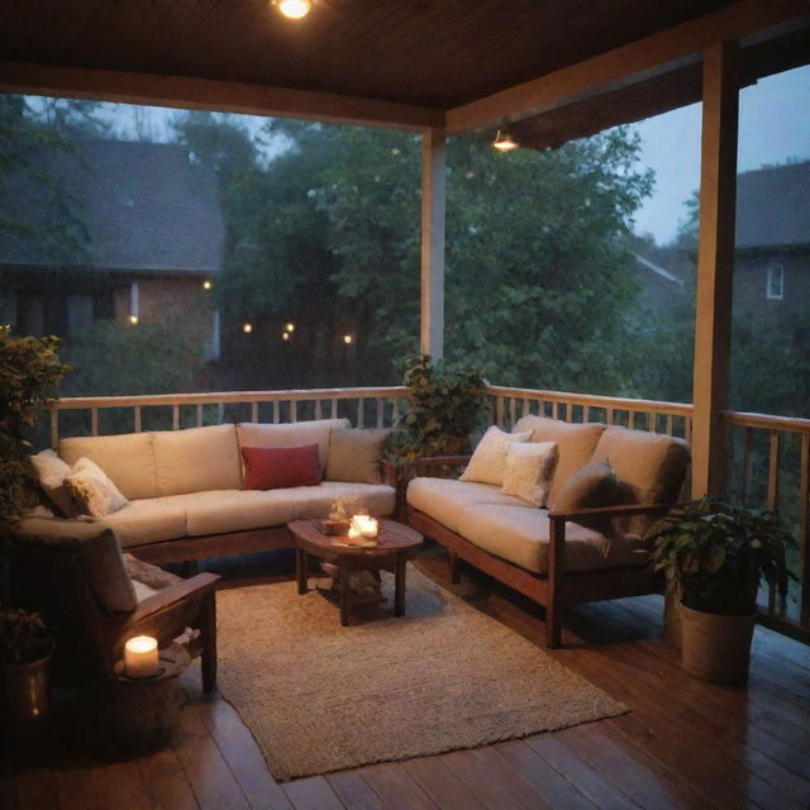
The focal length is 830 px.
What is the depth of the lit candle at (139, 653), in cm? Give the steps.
Edge pixels: (141, 634), (141, 677)
Actual span ≈ 14.4 cm
Span in pixels = 677 − 634 = 43 px
Depth = focal length × actual span ÷ span in pixels = 830 × 14.4 ÷ 43 = 278.0 cm
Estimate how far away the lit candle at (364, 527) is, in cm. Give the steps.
Edge pixels: (349, 527), (379, 527)
Actual span ≈ 14.9 cm
Span in pixels = 379 − 349 = 30 px
Depth = focal length × actual span ÷ span in pixels = 830 × 14.9 ÷ 30 = 412.2 cm
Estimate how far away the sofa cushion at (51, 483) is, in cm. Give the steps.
Edge pixels: (45, 449), (69, 518)
Actual span ≈ 36.5 cm
Span in pixels = √((69 − 45)² + (518 − 449)²) = 73 px
Depth = focal length × actual span ÷ span in pixels = 830 × 36.5 ÷ 73 = 415.0 cm
